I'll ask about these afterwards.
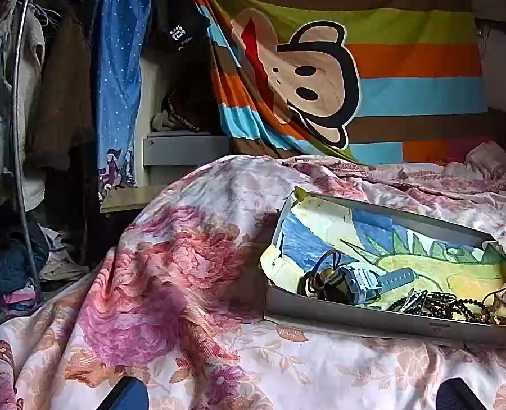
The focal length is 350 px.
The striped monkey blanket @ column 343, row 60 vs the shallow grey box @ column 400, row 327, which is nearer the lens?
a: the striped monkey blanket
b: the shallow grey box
b
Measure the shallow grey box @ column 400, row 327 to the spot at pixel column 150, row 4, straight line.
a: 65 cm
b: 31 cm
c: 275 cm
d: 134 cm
d
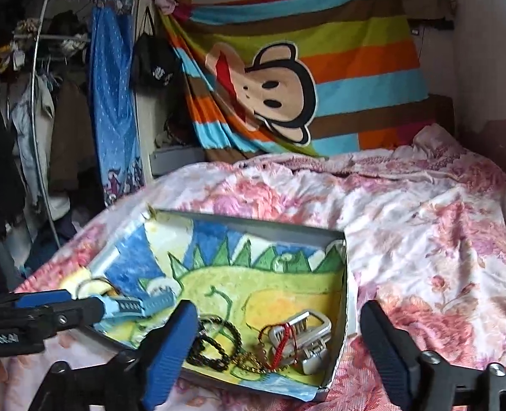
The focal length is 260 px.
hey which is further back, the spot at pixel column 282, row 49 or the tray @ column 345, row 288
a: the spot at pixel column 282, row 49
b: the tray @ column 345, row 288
a
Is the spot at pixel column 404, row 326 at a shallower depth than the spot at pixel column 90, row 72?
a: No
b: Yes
b
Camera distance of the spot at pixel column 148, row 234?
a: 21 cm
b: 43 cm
b
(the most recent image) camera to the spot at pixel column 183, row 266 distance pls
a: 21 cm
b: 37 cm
b
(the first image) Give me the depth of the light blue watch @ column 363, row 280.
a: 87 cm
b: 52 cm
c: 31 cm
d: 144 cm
c
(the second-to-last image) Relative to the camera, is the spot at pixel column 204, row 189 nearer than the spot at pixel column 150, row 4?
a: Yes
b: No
a
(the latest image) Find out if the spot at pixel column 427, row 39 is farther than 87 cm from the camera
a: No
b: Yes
b
